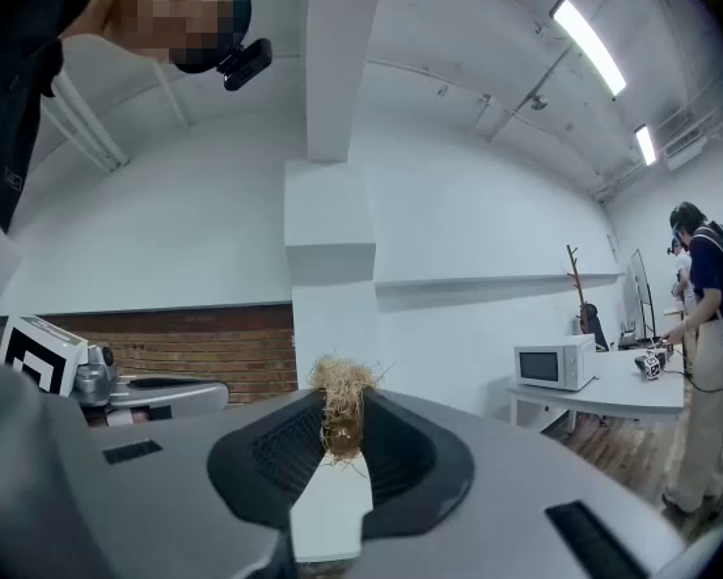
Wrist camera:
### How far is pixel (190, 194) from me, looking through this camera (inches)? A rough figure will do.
The camera is 37 in from pixel (190, 194).

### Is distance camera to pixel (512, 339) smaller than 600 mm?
no

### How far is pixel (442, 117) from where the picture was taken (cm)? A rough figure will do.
Close to 152 cm.

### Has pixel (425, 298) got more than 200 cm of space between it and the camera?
no

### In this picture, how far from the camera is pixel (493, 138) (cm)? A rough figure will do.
Maybe 166 cm.

